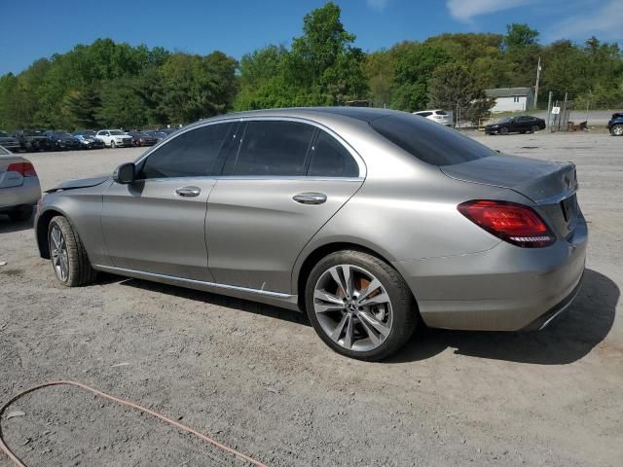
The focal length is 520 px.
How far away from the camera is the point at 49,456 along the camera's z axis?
2.57 m

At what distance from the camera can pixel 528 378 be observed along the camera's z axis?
3125 millimetres

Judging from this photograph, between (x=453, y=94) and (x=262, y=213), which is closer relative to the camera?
(x=262, y=213)

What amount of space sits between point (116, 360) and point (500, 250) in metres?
2.59

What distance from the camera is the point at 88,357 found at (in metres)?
3.63

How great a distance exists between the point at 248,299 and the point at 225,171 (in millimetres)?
990

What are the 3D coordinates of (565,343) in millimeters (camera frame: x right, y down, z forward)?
(1722, 750, 3539)

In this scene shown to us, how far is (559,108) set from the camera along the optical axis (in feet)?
120

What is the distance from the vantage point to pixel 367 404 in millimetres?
2936

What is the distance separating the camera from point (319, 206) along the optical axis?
3365 mm

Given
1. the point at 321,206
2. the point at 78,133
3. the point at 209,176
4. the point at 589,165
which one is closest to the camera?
the point at 321,206

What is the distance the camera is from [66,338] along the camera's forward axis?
3963 mm

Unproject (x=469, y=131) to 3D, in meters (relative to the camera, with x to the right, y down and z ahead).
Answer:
(14.18, -9.12, 46.72)

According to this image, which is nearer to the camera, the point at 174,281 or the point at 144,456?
the point at 144,456

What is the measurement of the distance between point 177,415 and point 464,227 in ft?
6.24

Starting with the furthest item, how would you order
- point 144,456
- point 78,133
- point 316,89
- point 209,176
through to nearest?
point 316,89, point 78,133, point 209,176, point 144,456

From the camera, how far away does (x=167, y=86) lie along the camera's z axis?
7300 centimetres

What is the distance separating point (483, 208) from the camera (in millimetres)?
2881

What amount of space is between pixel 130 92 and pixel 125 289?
2990 inches

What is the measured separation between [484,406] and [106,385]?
7.38 feet

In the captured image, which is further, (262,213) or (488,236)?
(262,213)

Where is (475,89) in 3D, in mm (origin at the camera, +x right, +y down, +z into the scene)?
(17485, -15409, 55562)

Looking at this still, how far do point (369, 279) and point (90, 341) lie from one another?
2.18 m
